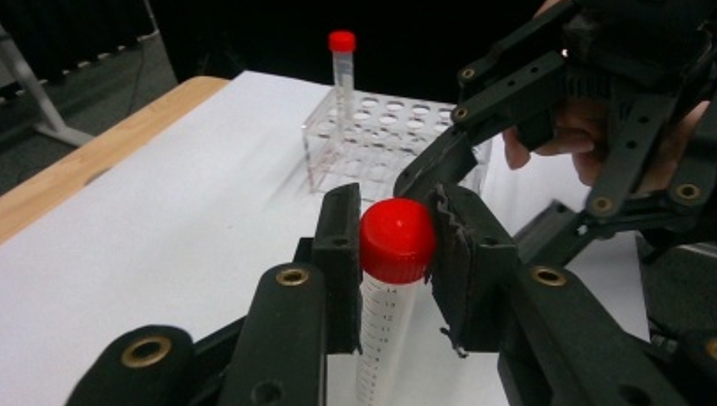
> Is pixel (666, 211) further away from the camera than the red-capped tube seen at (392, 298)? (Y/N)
Y
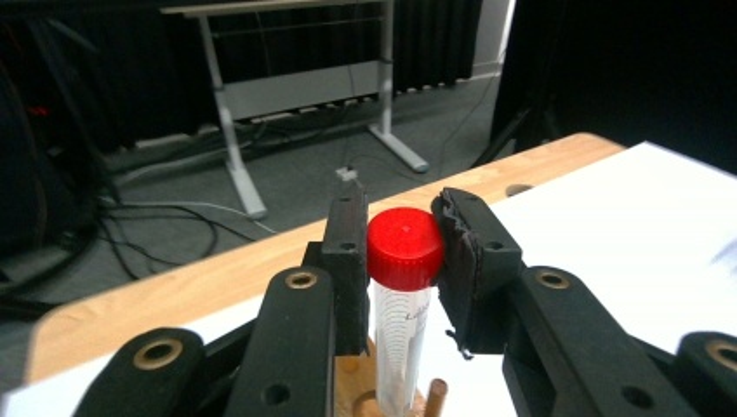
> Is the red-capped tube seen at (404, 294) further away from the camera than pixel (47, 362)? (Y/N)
N
